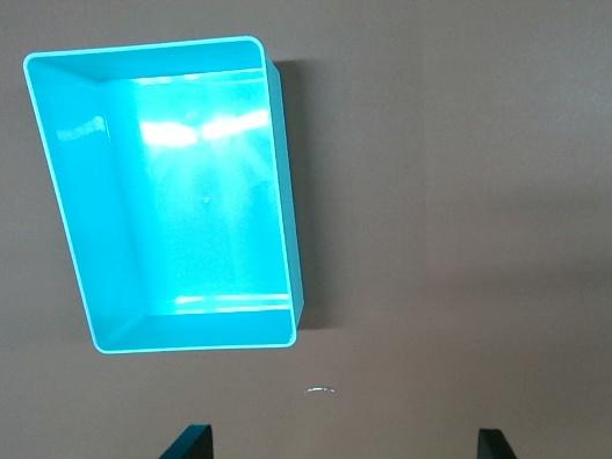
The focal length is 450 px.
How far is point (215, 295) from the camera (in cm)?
60.7
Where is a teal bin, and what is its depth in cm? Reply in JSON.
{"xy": [165, 144], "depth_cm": 55.2}
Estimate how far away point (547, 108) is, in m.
0.528
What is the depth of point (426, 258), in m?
0.583
